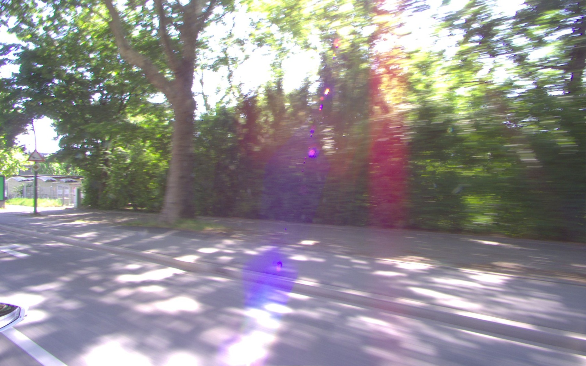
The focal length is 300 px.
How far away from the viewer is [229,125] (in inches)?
540

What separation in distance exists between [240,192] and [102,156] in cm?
1188

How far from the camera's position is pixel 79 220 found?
13.2 metres

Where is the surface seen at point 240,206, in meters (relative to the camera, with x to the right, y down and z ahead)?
(-2.35, 0.79, 13.42)

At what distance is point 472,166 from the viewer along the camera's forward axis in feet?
29.2

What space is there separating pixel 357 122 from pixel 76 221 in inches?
496

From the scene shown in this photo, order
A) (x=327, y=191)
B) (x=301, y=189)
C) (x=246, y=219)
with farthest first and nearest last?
(x=246, y=219) > (x=301, y=189) > (x=327, y=191)

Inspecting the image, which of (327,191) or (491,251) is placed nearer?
(491,251)

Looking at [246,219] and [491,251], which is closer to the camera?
[491,251]

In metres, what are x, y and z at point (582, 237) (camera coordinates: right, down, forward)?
(7.37, 1.21, 7.65)

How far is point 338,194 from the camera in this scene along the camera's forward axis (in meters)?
10.7

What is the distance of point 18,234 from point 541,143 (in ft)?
53.9

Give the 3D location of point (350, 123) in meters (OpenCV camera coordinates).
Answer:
(2.52, -2.77, 13.17)

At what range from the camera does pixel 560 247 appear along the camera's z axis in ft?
24.1

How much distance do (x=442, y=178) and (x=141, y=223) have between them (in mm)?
10770

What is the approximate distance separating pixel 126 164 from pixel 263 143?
10.2m

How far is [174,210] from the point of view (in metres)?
10.3

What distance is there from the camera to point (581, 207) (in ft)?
23.3

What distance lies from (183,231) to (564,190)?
1028 centimetres

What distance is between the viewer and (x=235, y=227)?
1007cm

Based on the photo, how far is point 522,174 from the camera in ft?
24.8

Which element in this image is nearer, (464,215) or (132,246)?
(132,246)

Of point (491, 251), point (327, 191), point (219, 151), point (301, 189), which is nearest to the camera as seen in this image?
point (491, 251)
